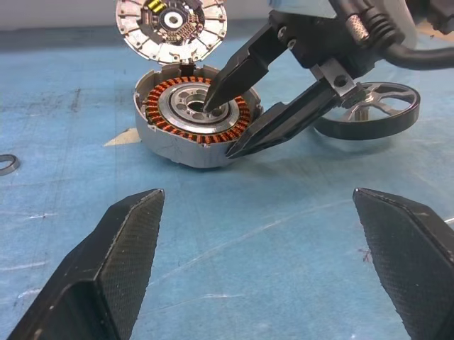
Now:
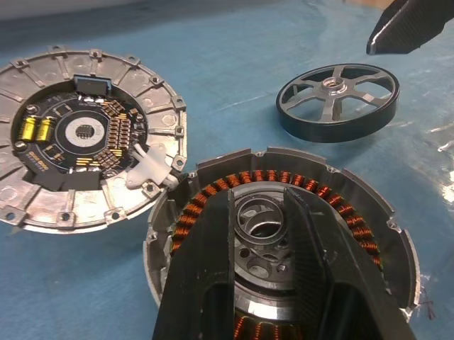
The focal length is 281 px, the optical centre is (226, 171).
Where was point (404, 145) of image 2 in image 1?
[416, 156]
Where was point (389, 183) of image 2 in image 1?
[384, 177]
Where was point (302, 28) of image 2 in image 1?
hidden
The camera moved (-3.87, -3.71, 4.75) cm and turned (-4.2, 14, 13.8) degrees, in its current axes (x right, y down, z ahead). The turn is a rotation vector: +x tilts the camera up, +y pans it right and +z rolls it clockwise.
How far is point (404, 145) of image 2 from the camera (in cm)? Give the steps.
Match in image 1: (416, 156)
Lens distortion: small
Corrected for the turn = (416, 156) rotated by (4.2, -14, -13.8) degrees = (321, 106)
Disparity in x = 321 - 404 = -83 px
Pixels from centre = 321 - 226 = 95 px
Depth = (focal length * move right - pixels from centre * move ahead) / disparity = (281 * (-3.87) - 95 * 4.75) / (-83) = (-1087.47 - 451.25) / (-83) = -1538.72 / (-83) = 18.5 cm
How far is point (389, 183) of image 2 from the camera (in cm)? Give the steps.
Match in image 1: (384, 177)
Lens distortion: small
Corrected for the turn = (384, 177) rotated by (4.2, -14, -13.8) degrees = (299, 130)
Disparity in x = 299 - 389 = -90 px
Pixels from centre = 299 - 226 = 73 px
Depth = (focal length * move right - pixels from centre * move ahead) / disparity = (281 * (-3.87) - 73 * 4.75) / (-90) = (-1087.47 - 346.75) / (-90) = -1434.22 / (-90) = 15.9 cm
